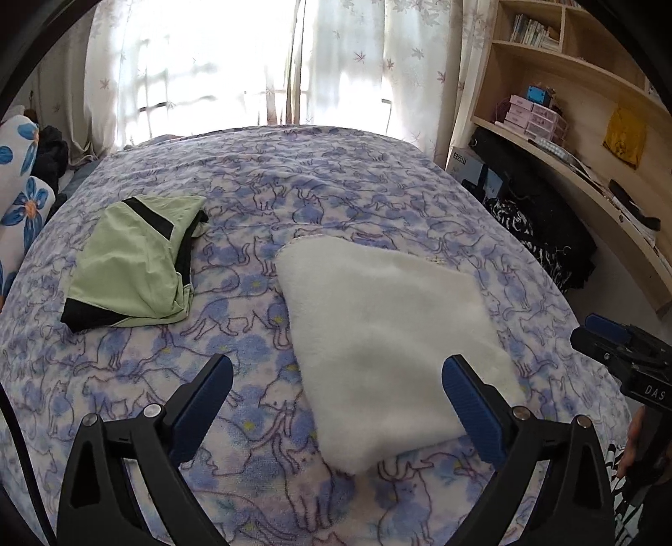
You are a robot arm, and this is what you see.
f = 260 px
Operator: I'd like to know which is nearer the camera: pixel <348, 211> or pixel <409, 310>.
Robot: pixel <409, 310>
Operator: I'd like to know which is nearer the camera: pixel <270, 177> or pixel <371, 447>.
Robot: pixel <371, 447>
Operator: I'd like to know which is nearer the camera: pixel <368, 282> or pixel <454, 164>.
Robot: pixel <368, 282>
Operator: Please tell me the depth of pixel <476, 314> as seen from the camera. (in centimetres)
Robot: 34.2 cm
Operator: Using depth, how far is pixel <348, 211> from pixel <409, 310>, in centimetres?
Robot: 32.3 cm
